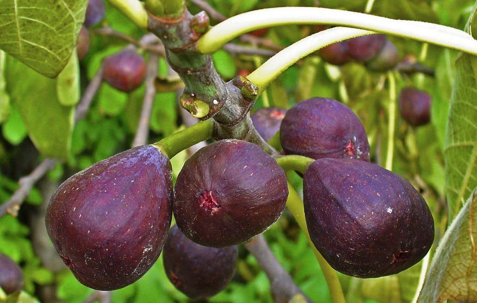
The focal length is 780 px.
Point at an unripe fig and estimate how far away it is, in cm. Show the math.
Position in the image: (113, 217)
Edges: (77, 278), (156, 148)
Apparent span = √((156 - 77)² + (278 - 148)²) = 152 px
True span ≈ 6.4 cm
Depth = focal length × true span / apparent span = 780 × 6.4 / 152 = 32.8 cm
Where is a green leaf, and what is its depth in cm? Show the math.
Position in the image: (40, 109)
Edges: (10, 57), (65, 157)
Apparent span = √((65 - 10)² + (157 - 57)²) = 114 px
True span ≈ 7.1 cm
Depth = focal length × true span / apparent span = 780 × 7.1 / 114 = 48.6 cm
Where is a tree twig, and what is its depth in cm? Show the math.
Position in the image: (146, 101)
Edges: (140, 144), (155, 54)
Apparent span = √((155 - 140)² + (144 - 54)²) = 91 px
True span ≈ 6.3 cm
Depth = focal length × true span / apparent span = 780 × 6.3 / 91 = 54.0 cm
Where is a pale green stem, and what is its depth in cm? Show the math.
Position in the image: (299, 53)
Edges: (248, 79), (369, 30)
Apparent span = √((369 - 248)² + (79 - 30)²) = 131 px
True span ≈ 5.4 cm
Depth = focal length × true span / apparent span = 780 × 5.4 / 131 = 32.2 cm
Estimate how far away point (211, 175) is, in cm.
32.7
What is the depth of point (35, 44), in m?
0.332
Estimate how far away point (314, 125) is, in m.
0.365
